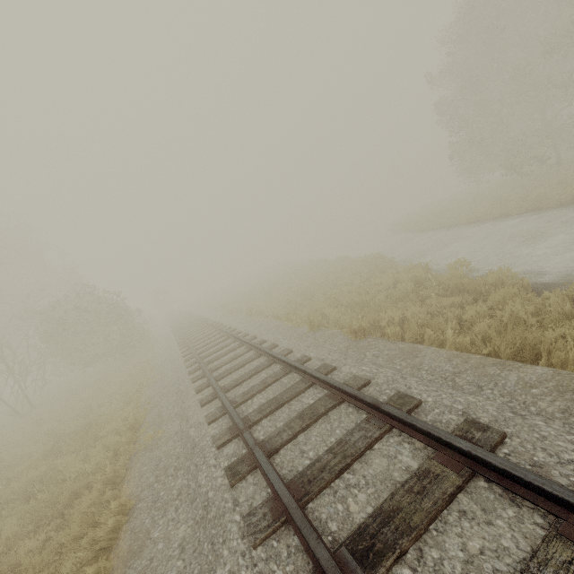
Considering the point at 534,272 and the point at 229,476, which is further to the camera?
the point at 534,272

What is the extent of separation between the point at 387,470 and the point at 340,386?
1517 mm

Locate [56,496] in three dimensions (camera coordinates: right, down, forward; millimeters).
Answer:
(-4910, 4469, 6125)

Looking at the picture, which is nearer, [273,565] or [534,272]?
[273,565]

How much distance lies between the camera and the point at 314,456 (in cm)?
360

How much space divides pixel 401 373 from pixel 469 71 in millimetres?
24772

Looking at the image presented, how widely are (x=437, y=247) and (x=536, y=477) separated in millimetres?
15104

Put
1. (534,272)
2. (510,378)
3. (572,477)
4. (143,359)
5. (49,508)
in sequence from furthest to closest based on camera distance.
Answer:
(143,359)
(534,272)
(49,508)
(510,378)
(572,477)

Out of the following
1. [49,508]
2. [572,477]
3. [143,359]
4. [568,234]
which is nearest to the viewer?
[572,477]

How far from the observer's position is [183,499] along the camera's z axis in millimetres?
4074

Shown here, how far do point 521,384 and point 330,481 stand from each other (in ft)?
8.57

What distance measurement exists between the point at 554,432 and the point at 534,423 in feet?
0.59

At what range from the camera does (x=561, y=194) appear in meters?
14.0

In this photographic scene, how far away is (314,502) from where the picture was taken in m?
2.99

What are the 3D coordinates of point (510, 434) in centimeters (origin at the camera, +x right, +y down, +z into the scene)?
(219, 144, 280)

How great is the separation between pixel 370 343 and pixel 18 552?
7057 millimetres

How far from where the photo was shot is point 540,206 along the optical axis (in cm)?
1429

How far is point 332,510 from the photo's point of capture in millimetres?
2824

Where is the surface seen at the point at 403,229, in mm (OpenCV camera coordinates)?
(11338, -5647, 28016)

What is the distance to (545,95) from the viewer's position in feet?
62.0

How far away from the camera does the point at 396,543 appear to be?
227cm

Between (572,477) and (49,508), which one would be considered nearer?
(572,477)

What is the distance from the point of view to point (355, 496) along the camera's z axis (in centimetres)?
286
